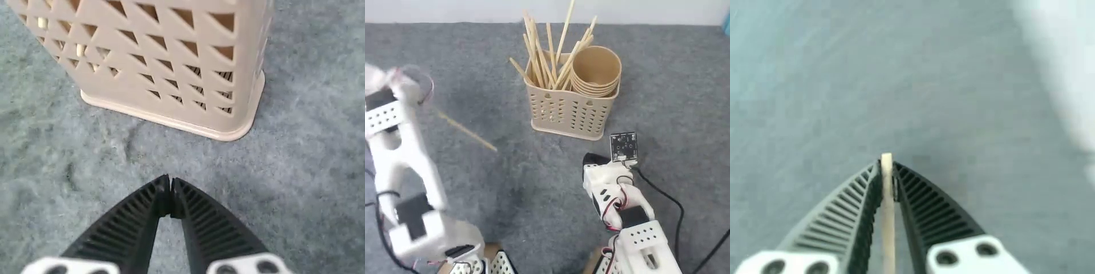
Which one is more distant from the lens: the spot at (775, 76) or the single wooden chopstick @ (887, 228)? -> the spot at (775, 76)
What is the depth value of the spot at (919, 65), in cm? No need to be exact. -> ~24 cm
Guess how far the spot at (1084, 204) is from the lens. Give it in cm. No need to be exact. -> ~35 cm
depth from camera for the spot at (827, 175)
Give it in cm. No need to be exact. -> ~21 cm
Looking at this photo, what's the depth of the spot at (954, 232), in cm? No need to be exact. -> ~8 cm
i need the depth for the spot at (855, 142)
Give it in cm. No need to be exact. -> ~22 cm
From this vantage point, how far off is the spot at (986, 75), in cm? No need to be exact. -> ~28 cm
